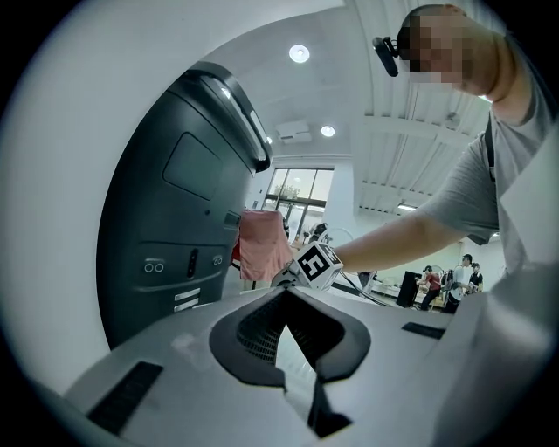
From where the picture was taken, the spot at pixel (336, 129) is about 3822 millimetres away.
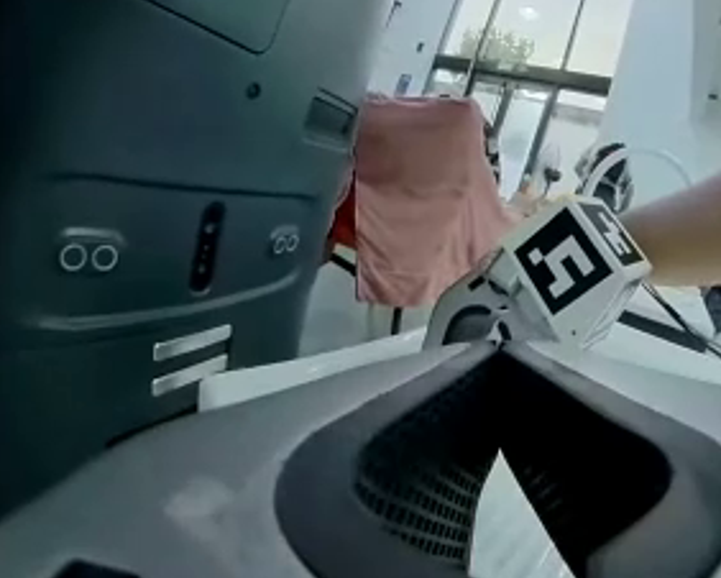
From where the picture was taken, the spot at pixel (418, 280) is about 1080 millimetres away.
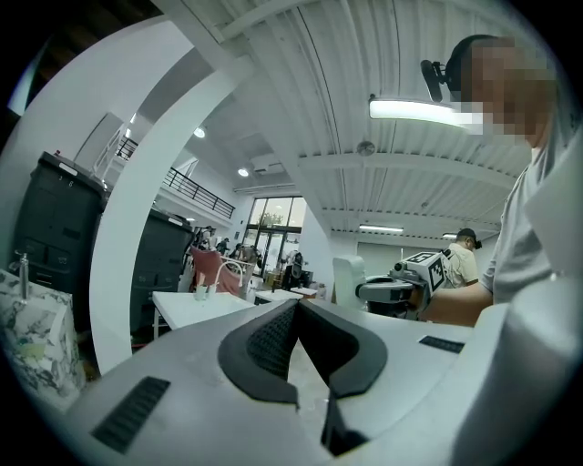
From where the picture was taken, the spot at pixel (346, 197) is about 2907 millimetres away.
